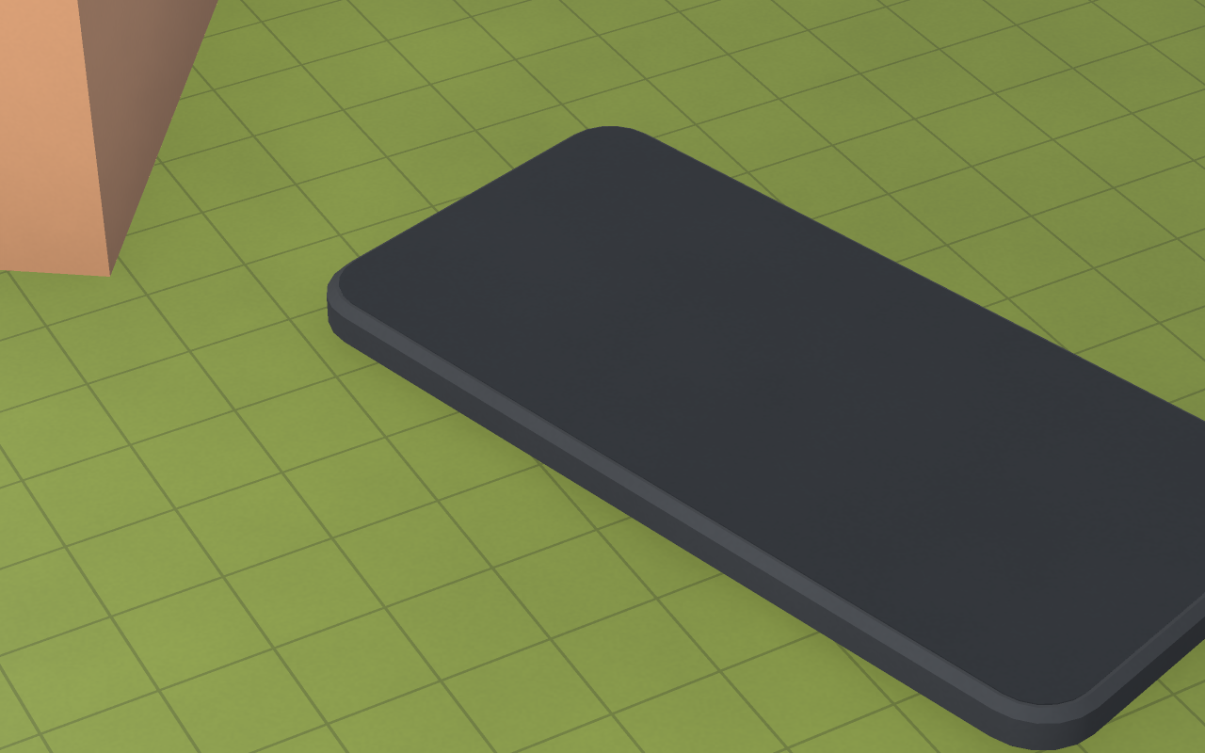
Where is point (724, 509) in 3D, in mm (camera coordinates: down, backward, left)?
(19, -432, -18)

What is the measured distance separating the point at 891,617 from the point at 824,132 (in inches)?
5.37

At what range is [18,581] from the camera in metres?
0.431

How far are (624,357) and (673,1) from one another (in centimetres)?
12.2

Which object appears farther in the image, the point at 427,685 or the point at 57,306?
the point at 57,306

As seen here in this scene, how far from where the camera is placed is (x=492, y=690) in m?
0.414

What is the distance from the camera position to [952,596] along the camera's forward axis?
1.369 feet

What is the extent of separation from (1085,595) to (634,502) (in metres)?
0.068

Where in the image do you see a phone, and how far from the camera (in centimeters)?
(811,425), 44.7 centimeters

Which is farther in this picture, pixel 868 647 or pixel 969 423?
pixel 969 423

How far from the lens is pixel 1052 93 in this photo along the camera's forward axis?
537 millimetres

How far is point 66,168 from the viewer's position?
0.479 m

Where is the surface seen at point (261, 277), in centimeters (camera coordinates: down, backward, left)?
(-1.6, -49.1, 5.6)

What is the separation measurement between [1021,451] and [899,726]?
5.5 centimetres

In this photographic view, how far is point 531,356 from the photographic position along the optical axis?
0.461 metres

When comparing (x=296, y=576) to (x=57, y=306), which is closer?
(x=296, y=576)

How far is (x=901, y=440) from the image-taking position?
44.5cm

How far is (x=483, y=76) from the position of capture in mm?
541
